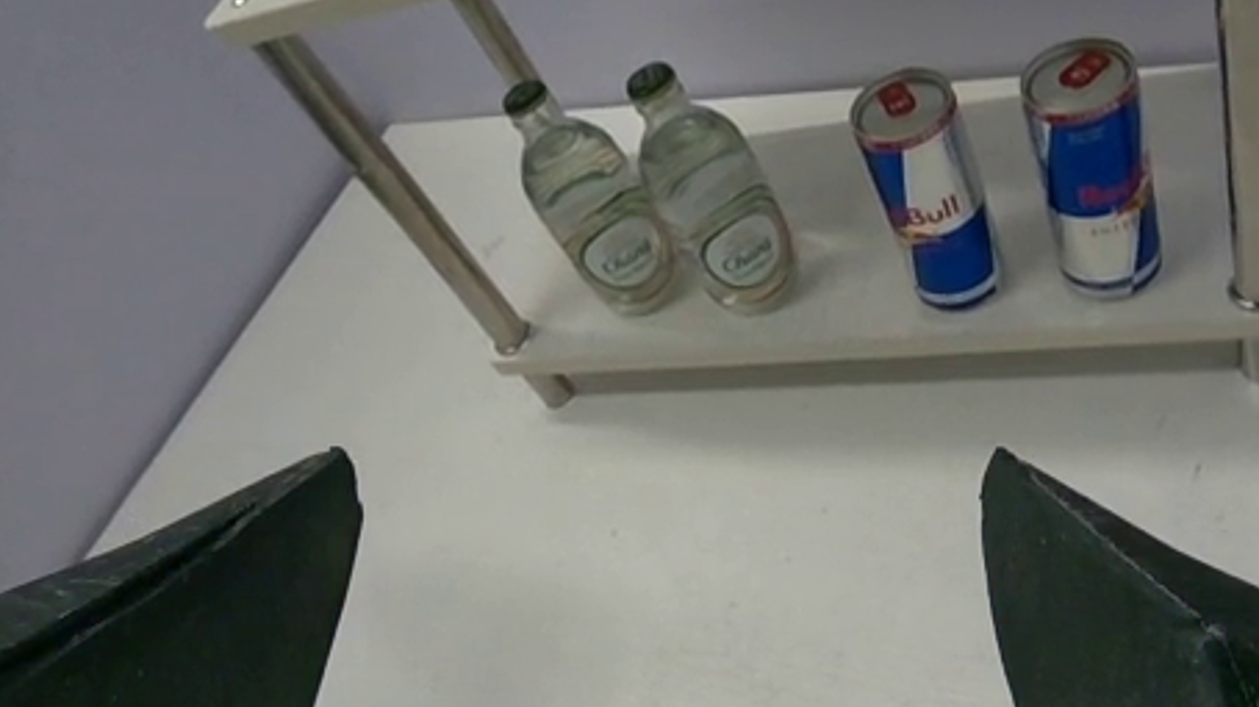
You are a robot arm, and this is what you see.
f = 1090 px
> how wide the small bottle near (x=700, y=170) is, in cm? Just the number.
6.0
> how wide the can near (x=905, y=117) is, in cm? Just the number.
4.8
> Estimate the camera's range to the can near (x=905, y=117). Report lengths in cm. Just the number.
52.9
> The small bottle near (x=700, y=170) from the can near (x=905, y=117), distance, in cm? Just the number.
12.0
